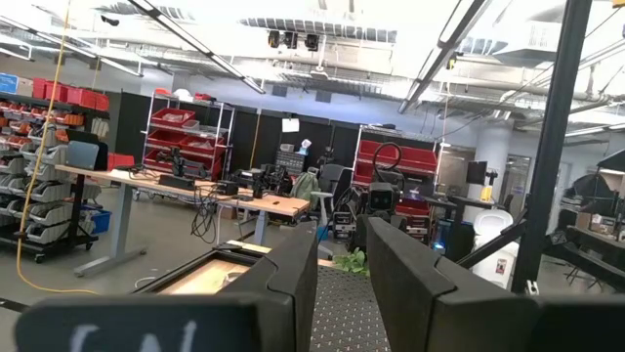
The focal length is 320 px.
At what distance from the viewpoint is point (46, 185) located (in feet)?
7.738

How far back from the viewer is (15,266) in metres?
2.241

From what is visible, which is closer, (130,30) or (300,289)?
(300,289)

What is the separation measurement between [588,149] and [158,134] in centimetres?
612.5

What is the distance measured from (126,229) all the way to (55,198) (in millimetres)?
556

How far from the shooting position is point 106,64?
520.8 cm

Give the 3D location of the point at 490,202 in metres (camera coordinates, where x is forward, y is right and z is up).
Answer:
(3.691, 2.063, -0.282)

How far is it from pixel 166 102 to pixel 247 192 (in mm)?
3322

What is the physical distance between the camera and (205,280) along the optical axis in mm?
663

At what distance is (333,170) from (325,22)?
1.691 metres

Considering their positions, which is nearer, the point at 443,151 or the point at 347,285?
the point at 347,285

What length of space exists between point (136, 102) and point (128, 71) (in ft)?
2.105

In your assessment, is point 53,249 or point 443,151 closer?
point 53,249

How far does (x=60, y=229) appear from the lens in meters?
2.461

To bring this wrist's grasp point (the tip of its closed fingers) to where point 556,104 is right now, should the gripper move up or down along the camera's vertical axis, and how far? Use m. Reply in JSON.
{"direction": "up", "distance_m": 0.174}

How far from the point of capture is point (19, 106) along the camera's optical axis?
249.5 cm

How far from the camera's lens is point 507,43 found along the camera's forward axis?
319.2 cm

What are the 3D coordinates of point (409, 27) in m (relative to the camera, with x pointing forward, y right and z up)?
(3.475, 1.046, 1.667)

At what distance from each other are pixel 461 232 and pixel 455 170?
103.3 cm

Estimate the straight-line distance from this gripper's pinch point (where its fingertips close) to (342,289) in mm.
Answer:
300

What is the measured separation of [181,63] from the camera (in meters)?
5.147

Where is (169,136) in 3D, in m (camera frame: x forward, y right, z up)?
(4.605, -2.129, 0.620)

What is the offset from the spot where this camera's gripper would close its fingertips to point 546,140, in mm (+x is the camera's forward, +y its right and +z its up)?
(552, 479, 100)

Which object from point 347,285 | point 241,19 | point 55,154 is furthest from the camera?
point 241,19

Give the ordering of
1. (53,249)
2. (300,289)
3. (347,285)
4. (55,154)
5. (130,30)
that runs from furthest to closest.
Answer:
(130,30) → (53,249) → (55,154) → (347,285) → (300,289)

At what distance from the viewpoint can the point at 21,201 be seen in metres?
2.443

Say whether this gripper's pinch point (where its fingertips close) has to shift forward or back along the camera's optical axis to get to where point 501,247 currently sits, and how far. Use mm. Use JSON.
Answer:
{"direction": "forward", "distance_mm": 594}
